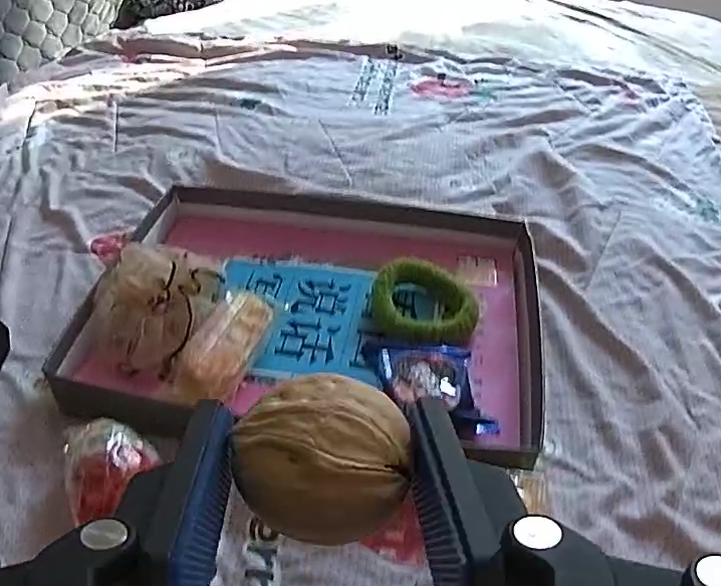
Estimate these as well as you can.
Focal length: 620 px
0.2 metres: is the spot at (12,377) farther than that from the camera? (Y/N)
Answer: Y
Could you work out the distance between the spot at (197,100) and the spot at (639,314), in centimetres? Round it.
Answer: The distance is about 56 centimetres.
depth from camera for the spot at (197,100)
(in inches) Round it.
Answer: I'd say 28 inches.
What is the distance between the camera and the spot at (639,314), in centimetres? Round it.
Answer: Looks like 45 centimetres.
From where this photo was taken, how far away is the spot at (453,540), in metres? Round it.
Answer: Around 0.08 metres.
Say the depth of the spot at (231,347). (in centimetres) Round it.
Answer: The camera is 38 centimetres from the spot at (231,347).
